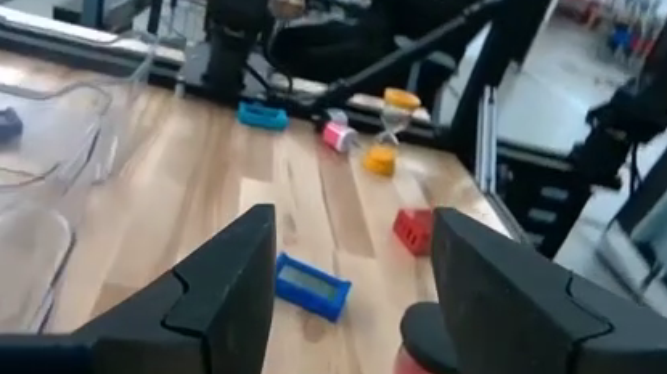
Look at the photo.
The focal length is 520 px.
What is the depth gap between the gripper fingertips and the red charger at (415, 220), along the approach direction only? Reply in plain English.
The red charger at (415, 220) lies ahead of the gripper tips, along the gripper axis, by 35 cm.
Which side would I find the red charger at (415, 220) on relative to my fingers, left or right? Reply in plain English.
To center on the red charger at (415, 220), the arm must translate right.
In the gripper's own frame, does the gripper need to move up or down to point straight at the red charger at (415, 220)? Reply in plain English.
For pointing at the red charger at (415, 220), the required vertical shift in gripper coordinates is down.
